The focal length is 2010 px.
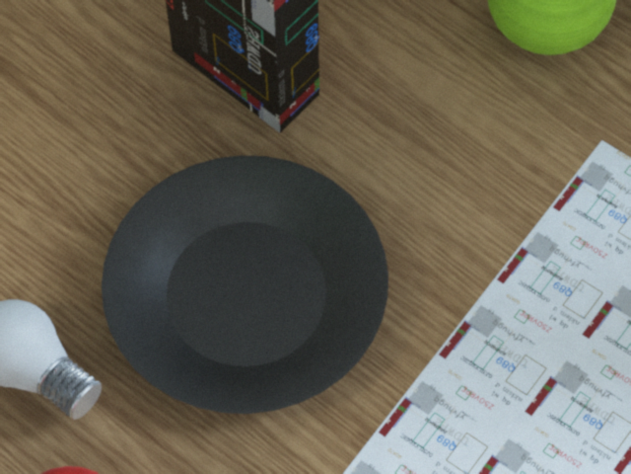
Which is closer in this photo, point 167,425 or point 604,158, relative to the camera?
point 167,425

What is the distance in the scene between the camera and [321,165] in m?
1.21

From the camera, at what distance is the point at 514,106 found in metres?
1.23

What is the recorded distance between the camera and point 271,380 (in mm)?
1132

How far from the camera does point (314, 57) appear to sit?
1.19 m

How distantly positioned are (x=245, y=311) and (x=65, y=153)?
0.15 m

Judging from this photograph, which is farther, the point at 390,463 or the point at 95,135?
the point at 95,135

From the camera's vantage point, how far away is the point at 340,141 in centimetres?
121.5

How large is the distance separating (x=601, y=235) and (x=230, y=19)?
25.2cm

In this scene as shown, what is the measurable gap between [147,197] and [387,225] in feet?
0.47

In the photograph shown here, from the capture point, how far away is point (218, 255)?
3.859ft

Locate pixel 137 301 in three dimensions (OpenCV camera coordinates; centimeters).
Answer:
(-10.2, 3.7, 115.4)

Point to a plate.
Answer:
(245,284)

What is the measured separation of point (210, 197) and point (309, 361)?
0.12m

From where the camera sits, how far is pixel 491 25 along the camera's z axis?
1253 millimetres

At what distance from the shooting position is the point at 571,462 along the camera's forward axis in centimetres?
111.9

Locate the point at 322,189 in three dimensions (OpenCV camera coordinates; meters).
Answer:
(0.004, -0.028, 1.179)

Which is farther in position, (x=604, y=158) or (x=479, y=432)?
(x=604, y=158)
